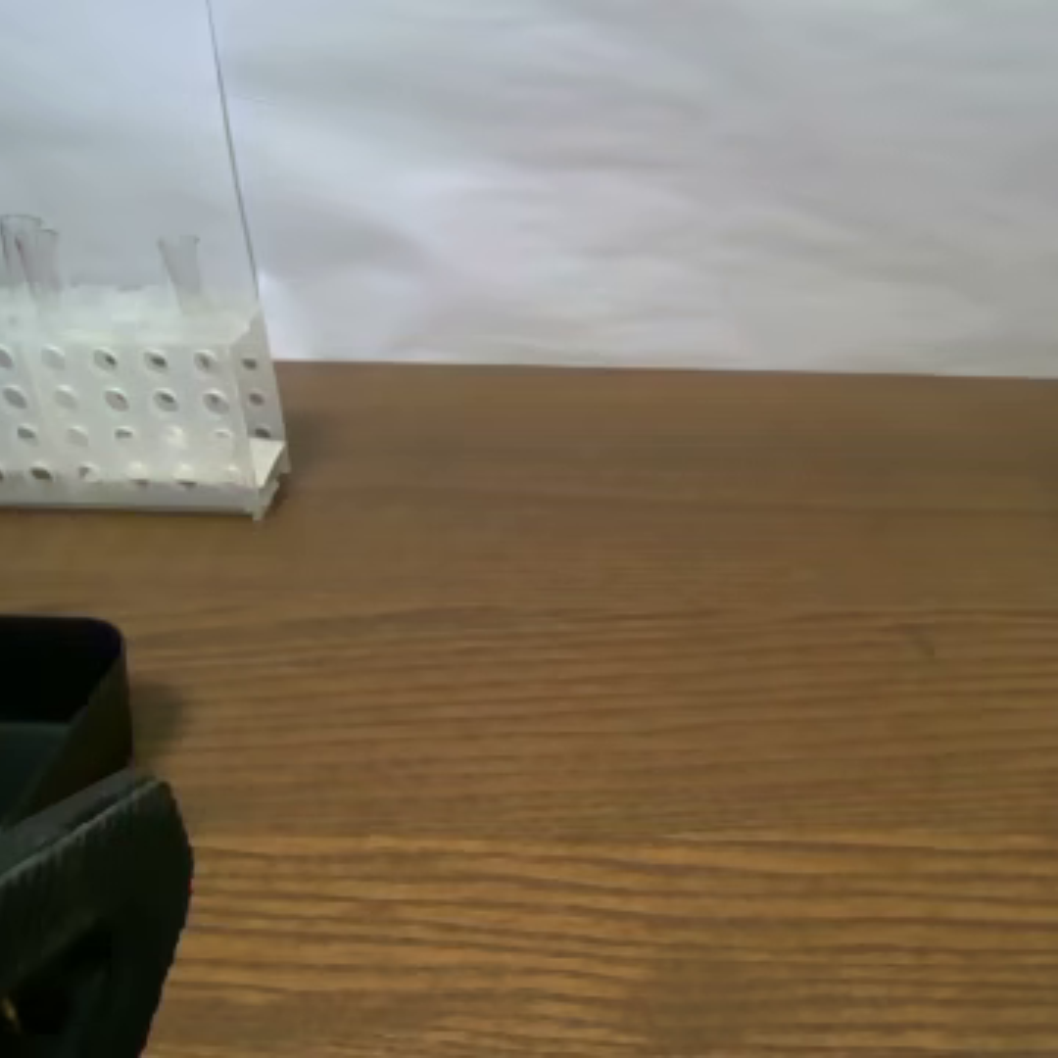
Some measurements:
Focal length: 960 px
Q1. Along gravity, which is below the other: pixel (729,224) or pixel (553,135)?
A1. pixel (729,224)

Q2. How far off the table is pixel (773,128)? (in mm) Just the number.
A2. 152

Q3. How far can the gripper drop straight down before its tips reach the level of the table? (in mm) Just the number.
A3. 174

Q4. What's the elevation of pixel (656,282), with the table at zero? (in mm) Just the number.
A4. 57

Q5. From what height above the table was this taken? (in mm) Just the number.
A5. 251

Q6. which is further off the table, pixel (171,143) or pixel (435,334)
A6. pixel (171,143)

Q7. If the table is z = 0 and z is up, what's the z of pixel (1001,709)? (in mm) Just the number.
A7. 0

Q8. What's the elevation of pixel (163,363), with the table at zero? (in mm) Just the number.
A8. 75

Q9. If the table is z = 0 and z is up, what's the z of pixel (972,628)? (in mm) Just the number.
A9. 0

